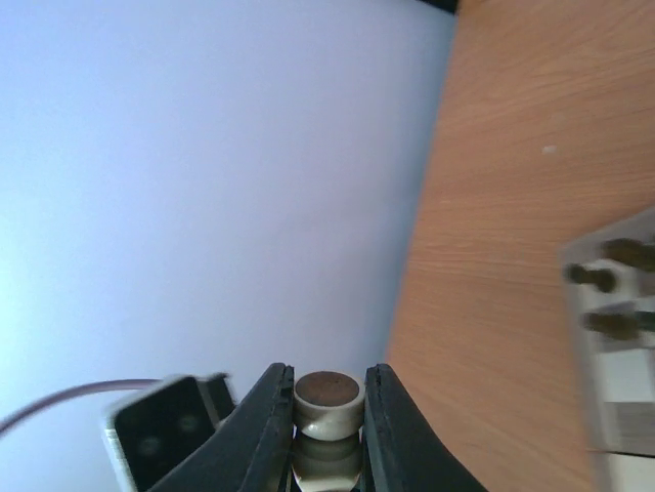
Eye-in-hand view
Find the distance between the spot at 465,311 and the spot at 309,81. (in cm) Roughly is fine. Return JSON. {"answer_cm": 39}
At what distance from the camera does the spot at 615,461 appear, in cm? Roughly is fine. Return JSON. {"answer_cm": 24}
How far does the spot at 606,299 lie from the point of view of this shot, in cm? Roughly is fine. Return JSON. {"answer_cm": 27}
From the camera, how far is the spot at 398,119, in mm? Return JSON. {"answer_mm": 635}
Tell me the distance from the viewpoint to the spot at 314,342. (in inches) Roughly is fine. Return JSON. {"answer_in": 24}
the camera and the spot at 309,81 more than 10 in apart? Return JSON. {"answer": true}
